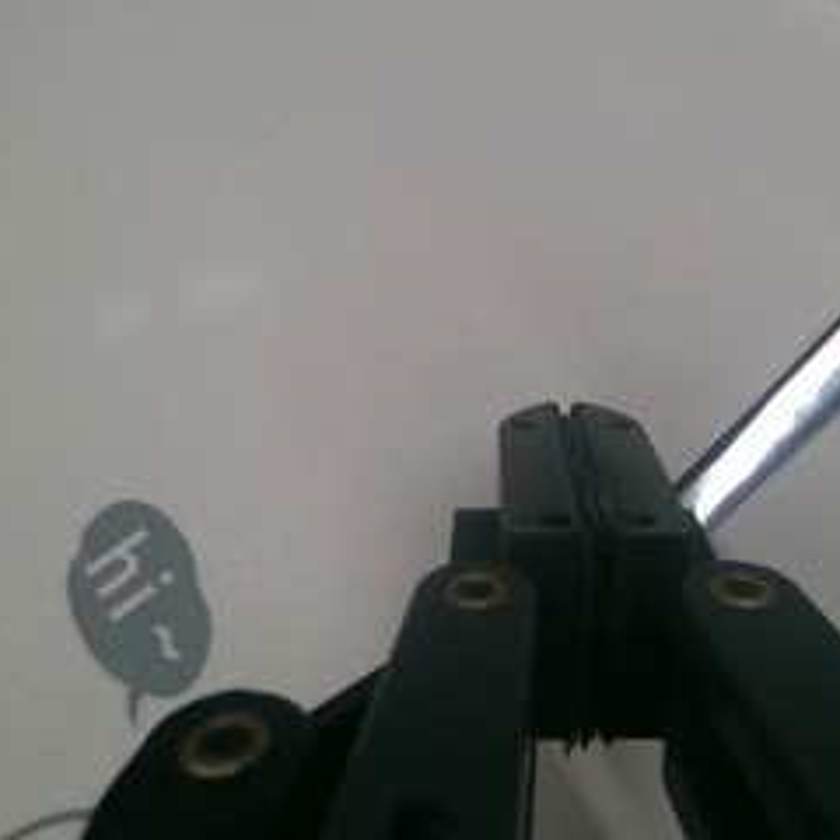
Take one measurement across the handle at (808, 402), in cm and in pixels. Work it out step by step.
Real size: about 1.0 cm
Opposite edges: (782, 376), (829, 423)
Apparent size = sqrt((829 - 782)^2 + (423 - 376)^2) = 66 px
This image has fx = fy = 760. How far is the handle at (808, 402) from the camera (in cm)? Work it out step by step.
Depth = focal length * real size / apparent size = 760 * 1.0 / 66 = 11.5 cm
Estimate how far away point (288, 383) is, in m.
0.13
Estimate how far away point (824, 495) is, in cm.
11.2
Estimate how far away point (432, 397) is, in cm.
12.5
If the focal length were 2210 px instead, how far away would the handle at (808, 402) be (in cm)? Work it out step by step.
Depth = focal length * real size / apparent size = 2210 * 1.0 / 66 = 33.5 cm
